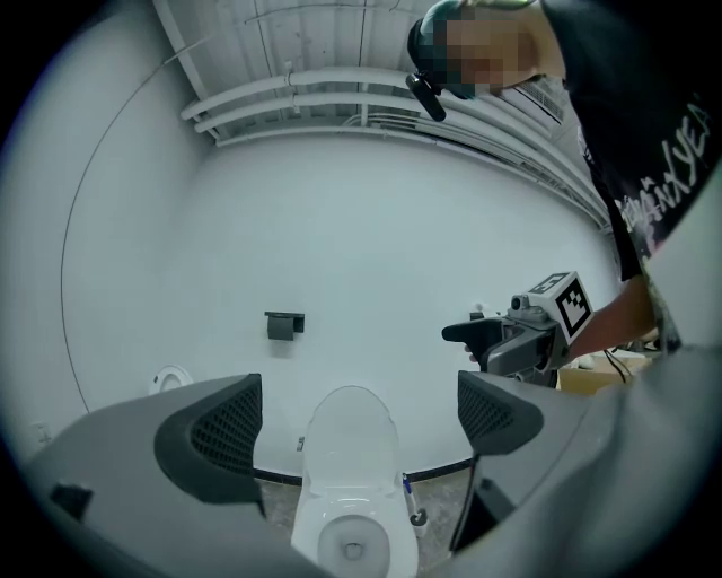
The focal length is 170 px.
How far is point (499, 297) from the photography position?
0.991 metres

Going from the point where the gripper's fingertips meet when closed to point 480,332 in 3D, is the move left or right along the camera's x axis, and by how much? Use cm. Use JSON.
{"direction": "right", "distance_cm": 18.0}

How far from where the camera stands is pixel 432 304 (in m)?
0.943

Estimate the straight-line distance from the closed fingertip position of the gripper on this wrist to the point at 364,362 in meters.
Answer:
0.817

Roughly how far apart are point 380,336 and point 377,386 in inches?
10.67

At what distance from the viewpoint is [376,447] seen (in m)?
0.496

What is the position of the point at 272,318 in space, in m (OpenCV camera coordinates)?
(-0.444, 0.141, 0.759)

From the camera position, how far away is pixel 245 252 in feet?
2.994

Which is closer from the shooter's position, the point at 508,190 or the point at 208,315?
the point at 208,315

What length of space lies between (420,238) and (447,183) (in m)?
0.611

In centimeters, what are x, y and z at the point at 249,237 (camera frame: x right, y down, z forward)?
(-72.1, -33.0, 93.2)

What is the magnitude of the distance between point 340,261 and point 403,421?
0.981 meters

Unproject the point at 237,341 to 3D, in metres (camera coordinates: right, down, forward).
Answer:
(-0.722, 0.295, 0.817)

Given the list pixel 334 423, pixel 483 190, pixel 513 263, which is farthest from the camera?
pixel 483 190

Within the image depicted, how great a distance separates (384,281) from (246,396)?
90.2cm

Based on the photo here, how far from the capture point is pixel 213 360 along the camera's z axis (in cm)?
77.9

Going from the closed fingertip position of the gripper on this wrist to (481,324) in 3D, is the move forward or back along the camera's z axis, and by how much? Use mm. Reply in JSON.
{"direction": "forward", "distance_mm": 131}

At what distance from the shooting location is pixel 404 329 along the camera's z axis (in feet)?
2.966

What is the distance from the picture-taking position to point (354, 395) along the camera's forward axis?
0.580 meters

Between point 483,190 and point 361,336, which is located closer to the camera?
point 361,336

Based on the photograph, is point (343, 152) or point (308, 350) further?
point (343, 152)

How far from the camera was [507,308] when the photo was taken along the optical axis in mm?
982

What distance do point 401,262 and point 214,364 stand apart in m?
1.277

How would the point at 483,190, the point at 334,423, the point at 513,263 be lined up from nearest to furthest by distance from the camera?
the point at 334,423 < the point at 513,263 < the point at 483,190

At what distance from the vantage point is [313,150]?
1099 mm

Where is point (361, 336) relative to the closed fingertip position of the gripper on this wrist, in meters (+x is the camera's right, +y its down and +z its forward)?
(-0.022, 0.197, 0.770)

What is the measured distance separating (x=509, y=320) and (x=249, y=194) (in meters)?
1.486
